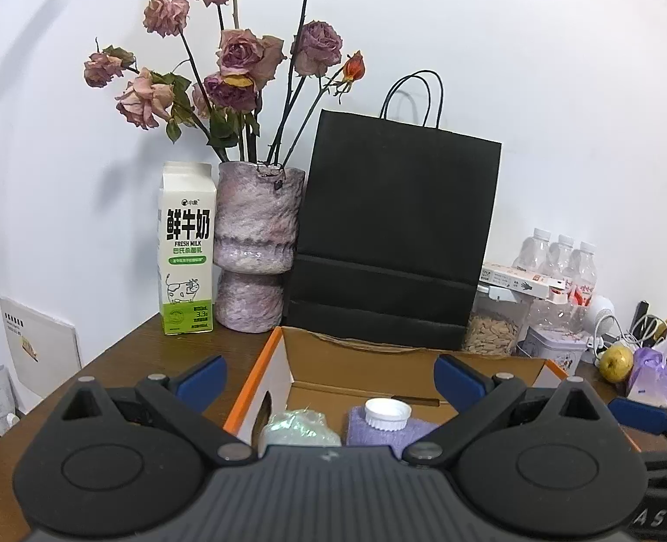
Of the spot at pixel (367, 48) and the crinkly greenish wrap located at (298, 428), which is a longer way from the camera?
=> The spot at pixel (367, 48)
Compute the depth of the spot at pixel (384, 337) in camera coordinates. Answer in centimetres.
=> Approximately 45.0 cm
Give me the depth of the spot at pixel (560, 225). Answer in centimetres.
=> Approximately 50.9 cm
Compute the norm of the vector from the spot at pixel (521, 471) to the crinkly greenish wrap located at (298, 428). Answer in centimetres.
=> Approximately 18.1 cm
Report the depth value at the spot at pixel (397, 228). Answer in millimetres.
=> Approximately 421 mm
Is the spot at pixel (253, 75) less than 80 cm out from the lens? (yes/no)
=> Yes
